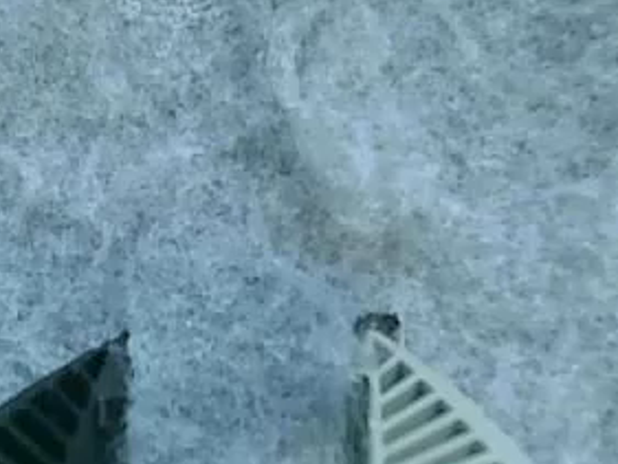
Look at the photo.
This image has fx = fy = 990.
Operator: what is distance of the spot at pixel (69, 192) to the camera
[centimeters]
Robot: 15.3 cm
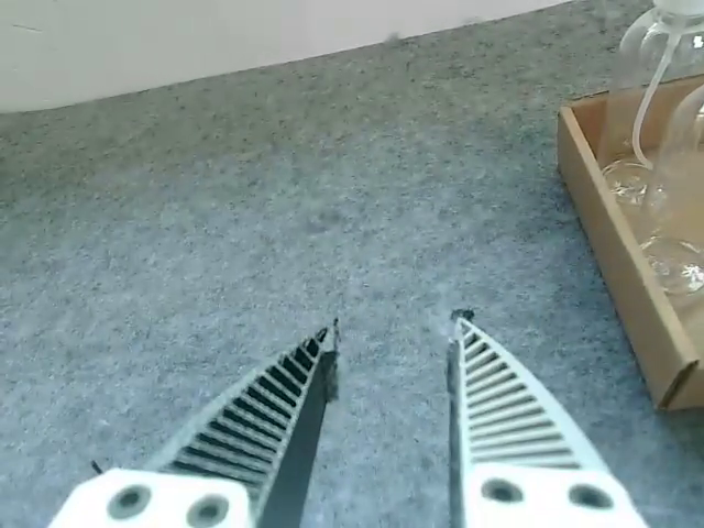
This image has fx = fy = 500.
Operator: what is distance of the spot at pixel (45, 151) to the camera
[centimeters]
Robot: 42.5 cm
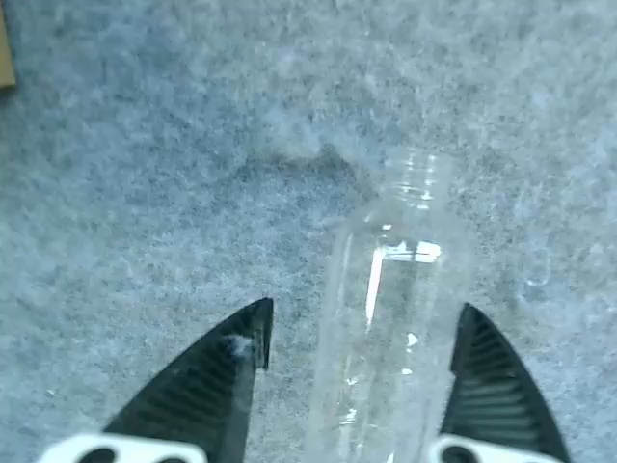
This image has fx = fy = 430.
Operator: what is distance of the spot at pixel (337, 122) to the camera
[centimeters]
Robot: 13.3 cm
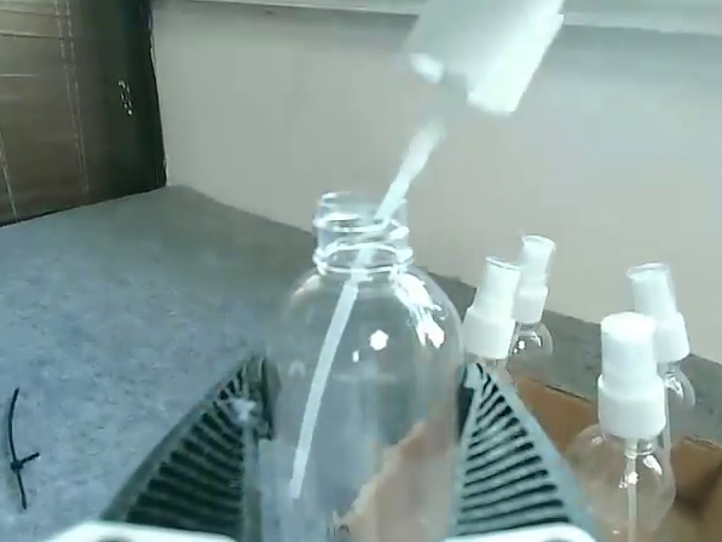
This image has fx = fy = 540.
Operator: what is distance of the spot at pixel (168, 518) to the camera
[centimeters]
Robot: 8.1 cm
